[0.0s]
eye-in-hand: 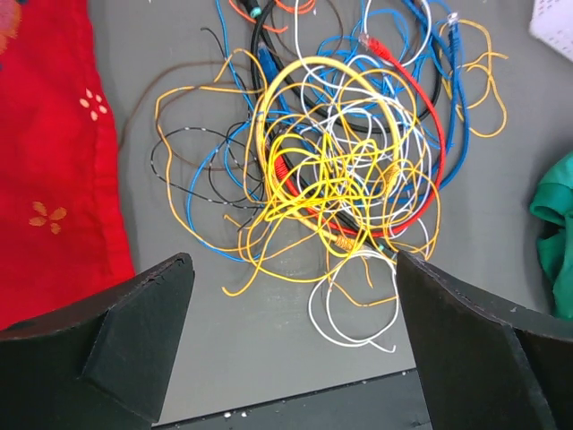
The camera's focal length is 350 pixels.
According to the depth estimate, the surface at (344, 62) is 0.385 meters from the camera.
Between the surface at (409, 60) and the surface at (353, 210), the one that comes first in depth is the surface at (353, 210).
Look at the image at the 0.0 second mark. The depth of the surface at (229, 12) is 0.339 meters.
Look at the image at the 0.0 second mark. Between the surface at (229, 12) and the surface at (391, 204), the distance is 0.262 meters.
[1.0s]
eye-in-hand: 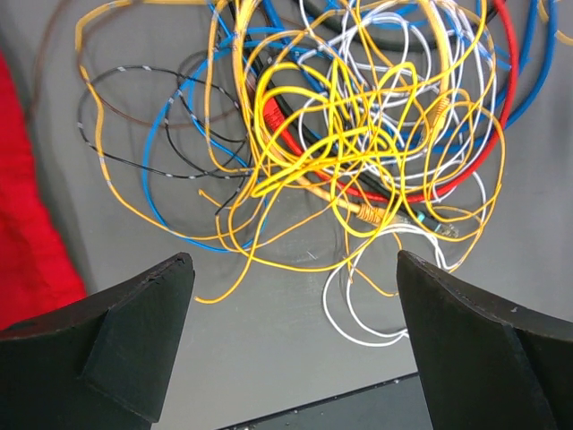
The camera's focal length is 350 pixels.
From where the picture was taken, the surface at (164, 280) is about 0.117 meters away.
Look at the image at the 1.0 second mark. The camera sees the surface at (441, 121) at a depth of 0.261 meters.
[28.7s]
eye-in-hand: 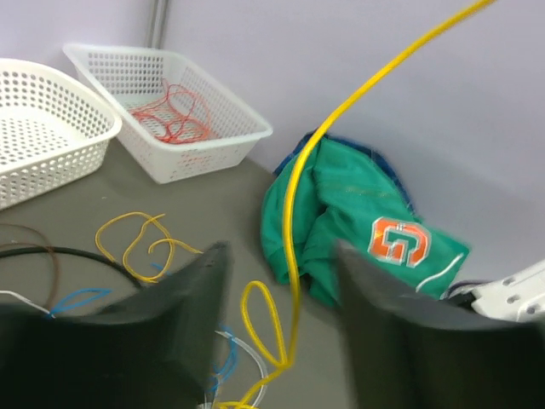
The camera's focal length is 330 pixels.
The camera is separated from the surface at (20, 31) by 0.529 meters.
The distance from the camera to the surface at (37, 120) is 0.565 meters.
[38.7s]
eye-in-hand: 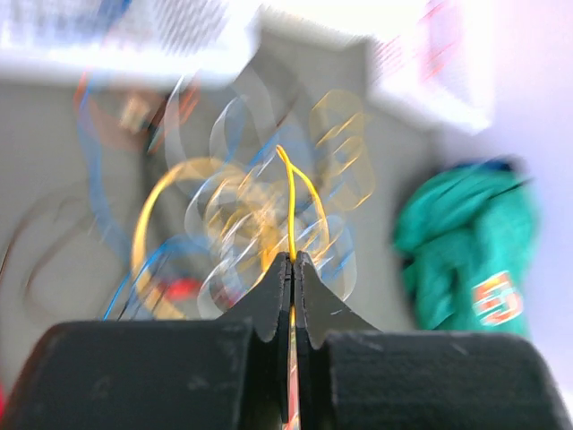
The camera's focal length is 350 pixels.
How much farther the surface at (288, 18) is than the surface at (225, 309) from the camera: 0.085 meters.
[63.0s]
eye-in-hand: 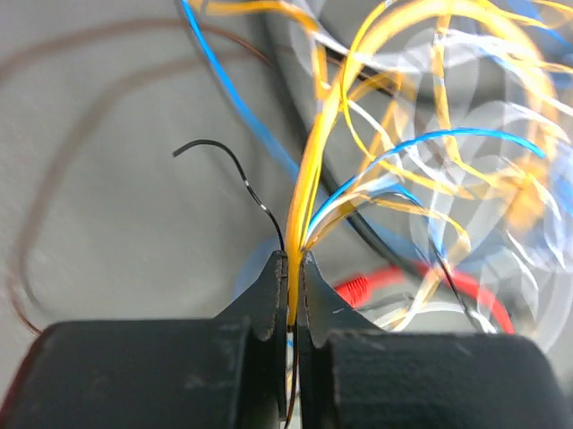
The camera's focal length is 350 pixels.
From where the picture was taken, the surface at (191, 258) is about 0.155 meters away.
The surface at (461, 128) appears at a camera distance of 0.183 meters.
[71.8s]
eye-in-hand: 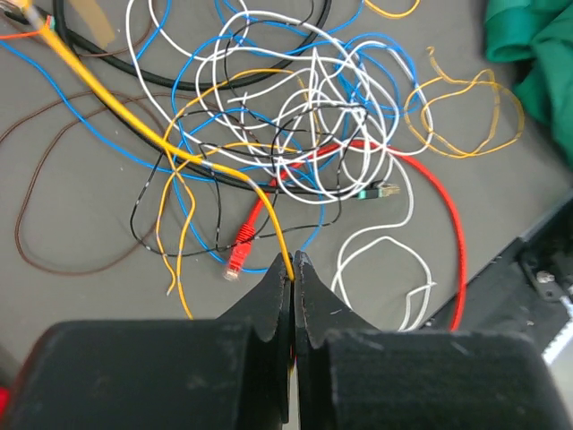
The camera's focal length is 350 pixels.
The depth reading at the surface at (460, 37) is 0.379 meters.
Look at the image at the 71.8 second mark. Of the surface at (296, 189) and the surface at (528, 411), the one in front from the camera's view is the surface at (528, 411).
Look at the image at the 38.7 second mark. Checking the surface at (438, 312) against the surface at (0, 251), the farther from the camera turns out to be the surface at (438, 312).
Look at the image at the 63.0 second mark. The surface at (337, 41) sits 0.150 meters from the camera.
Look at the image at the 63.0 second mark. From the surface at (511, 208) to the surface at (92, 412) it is 0.234 meters.
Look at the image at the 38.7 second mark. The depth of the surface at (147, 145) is 0.332 meters.
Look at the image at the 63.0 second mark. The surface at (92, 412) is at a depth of 0.029 meters.
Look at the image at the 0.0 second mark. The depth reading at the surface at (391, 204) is 0.401 meters.
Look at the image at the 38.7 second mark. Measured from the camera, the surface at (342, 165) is 0.525 meters away.
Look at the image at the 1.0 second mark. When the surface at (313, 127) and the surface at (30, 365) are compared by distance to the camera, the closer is the surface at (30, 365).
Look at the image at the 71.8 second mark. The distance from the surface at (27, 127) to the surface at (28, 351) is 0.152 meters.
